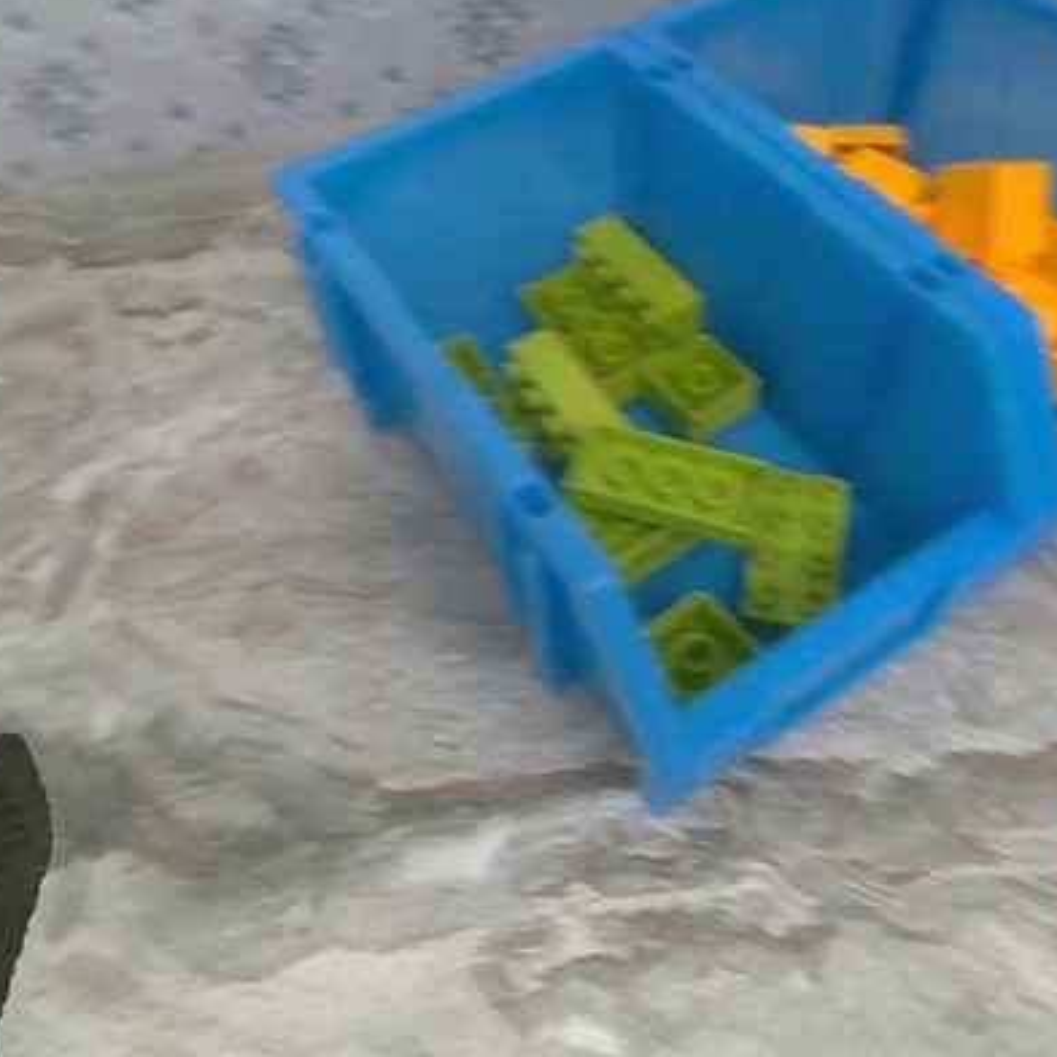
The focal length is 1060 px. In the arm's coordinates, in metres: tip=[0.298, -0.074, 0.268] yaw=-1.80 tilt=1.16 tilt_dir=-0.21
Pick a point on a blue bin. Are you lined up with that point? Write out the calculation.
Blue bin: at (818, 667)
Going straight down, the gripper lands: below the picture
Error right in the picture ≈ 0.067 m
Error up in the picture ≈ 0.111 m
Picture right, in the arm's axes = (cos(yaw), sin(yaw)) = (cos(-1.80), sin(-1.80)) = (-0.227, -0.974)
Picture up, in the arm's axes = (-sin(yaw), cos(yaw)) = (0.974, -0.227)
Move = error right · picture right + error up · picture up = 0.067 · (-0.227, -0.974) + 0.111 · (0.974, -0.227) = (0.093, -0.090) m
Target = tip + move = (0.298, -0.074) + (0.093, -0.090) = (0.391, -0.164) m
Distance to move = √(0.093² + (-0.090)²) = 0.129 m
Lined up (within 0.02 m)? 0.129 ≥ 0.02, so no
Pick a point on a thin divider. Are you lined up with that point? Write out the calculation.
Thin divider: at (872, 303)
Going straight down, the gripper lands: below the picture
Error right in the picture ≈ 0.094 m
Error up in the picture ≈ 0.209 m
Picture right, in the arm's axes = (cos(yaw), sin(yaw)) = (cos(-1.80), sin(-1.80)) = (-0.227, -0.974)
Picture up, in the arm's axes = (-sin(yaw), cos(yaw)) = (0.974, -0.227)
Move = error right · picture right + error up · picture up = 0.094 · (-0.227, -0.974) + 0.209 · (0.974, -0.227) = (0.182, -0.139) m
Target = tip + move = (0.298, -0.074) + (0.182, -0.139) = (0.480, -0.213) m
Distance to move = √(0.182² + (-0.139)²) = 0.229 m
Lined up (within 0.02 m)? 0.229 ≥ 0.02, so no
